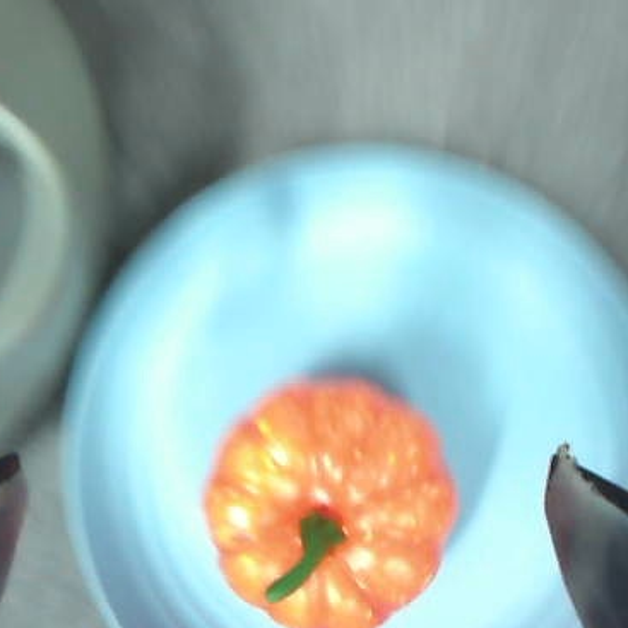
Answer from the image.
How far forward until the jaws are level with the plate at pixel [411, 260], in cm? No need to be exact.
16 cm
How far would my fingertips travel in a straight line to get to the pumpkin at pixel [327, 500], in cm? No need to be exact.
9 cm
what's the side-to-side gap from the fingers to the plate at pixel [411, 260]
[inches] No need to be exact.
right by 2 in
